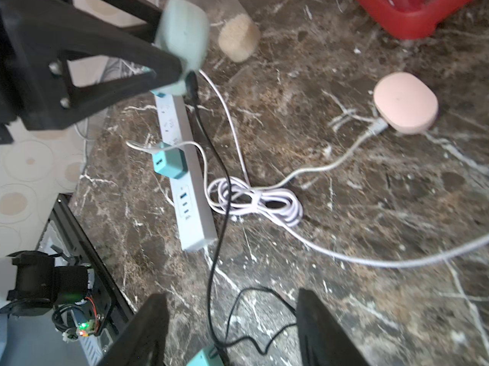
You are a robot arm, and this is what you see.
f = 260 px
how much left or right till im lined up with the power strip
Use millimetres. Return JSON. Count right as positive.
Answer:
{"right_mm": -46}
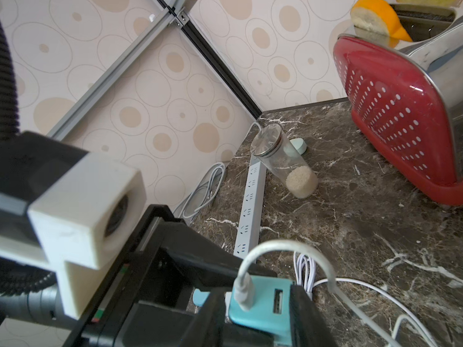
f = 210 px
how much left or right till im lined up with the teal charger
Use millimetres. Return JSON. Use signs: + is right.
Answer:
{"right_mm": 5}
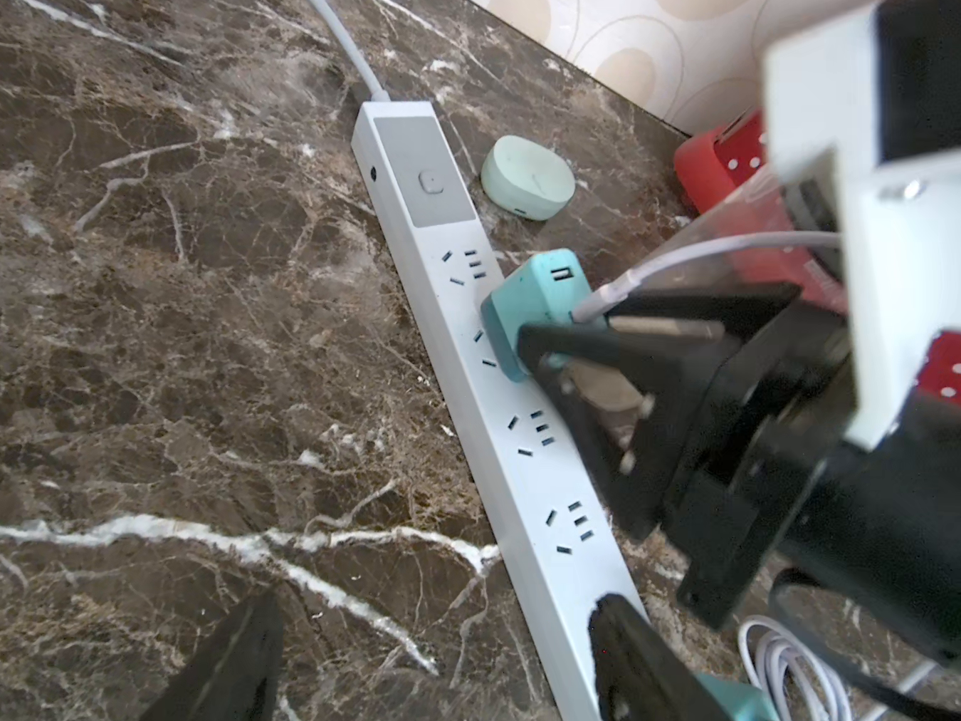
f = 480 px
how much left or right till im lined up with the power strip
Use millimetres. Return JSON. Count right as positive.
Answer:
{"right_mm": 57}
